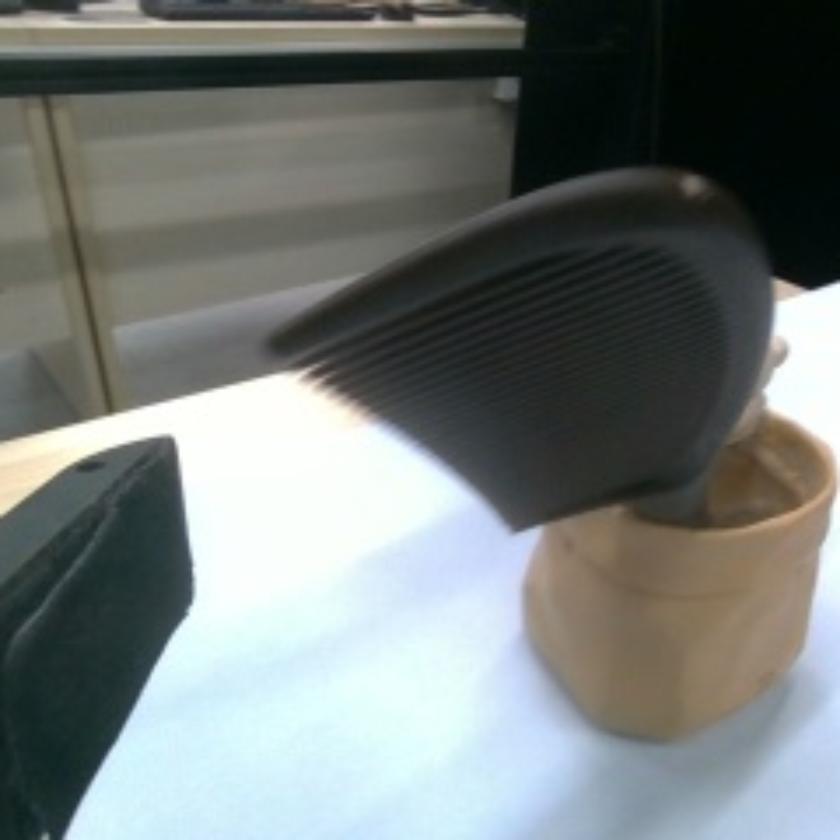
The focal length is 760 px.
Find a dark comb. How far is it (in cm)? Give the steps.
Location: (551, 341)
Edge pixels: (417, 440), (764, 266)
Span in the image = √((764 - 417)² + (440 - 266)²) = 388 px
Actual span ≈ 4.8 cm
Distance = focal length × actual span / span in the image = 760 × 4.8 / 388 = 9.4 cm
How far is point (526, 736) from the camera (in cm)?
21.2
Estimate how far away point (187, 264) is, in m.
1.39
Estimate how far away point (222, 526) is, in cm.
28.2
